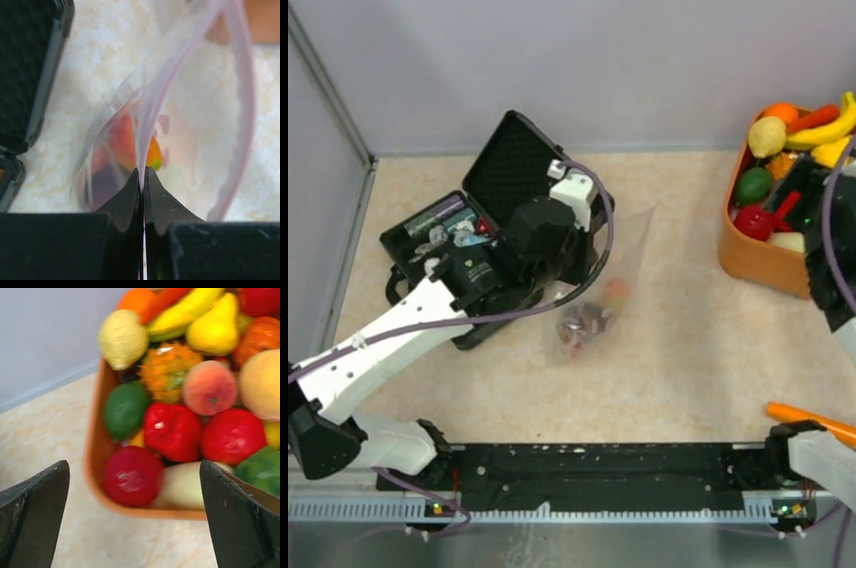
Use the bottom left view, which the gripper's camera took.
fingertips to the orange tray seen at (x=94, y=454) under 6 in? nope
